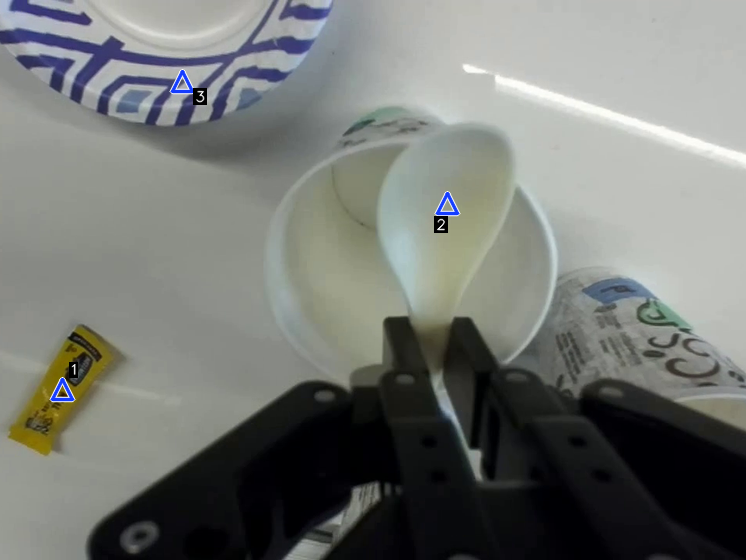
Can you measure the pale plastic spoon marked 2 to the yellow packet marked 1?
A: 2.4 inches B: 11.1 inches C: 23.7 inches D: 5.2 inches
B: 11.1 inches
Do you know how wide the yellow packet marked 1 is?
1.0 inches
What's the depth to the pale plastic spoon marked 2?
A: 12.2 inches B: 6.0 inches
B: 6.0 inches
